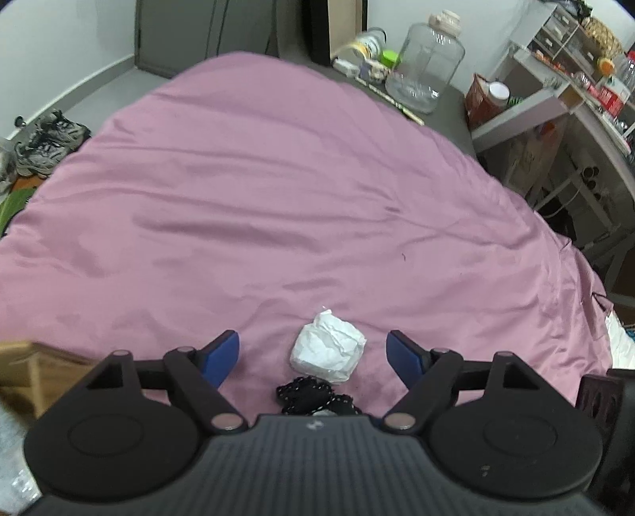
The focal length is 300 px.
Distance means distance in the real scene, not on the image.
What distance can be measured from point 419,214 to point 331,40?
43.4 cm

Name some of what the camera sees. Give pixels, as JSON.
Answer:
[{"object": "big clear jar", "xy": [428, 62]}]

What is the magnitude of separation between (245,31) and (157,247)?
100.3cm

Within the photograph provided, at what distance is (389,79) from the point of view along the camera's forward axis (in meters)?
0.50

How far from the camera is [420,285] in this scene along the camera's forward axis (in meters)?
0.26

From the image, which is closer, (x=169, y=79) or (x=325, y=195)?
(x=325, y=195)

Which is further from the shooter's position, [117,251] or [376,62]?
[376,62]

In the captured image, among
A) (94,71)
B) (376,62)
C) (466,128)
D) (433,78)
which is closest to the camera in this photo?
(433,78)

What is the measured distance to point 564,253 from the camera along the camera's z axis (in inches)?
15.34

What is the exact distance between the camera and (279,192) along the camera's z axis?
0.27 m

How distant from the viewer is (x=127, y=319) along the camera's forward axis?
0.18m

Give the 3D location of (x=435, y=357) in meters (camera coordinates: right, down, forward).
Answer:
(0.045, 0.034, 0.100)

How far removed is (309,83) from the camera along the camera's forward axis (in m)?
0.36

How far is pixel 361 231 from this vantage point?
0.893 ft

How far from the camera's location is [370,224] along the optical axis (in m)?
0.28

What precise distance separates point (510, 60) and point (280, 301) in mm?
848

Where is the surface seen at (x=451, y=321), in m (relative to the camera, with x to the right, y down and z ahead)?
(0.129, 0.052, 0.253)

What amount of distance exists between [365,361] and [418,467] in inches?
6.83
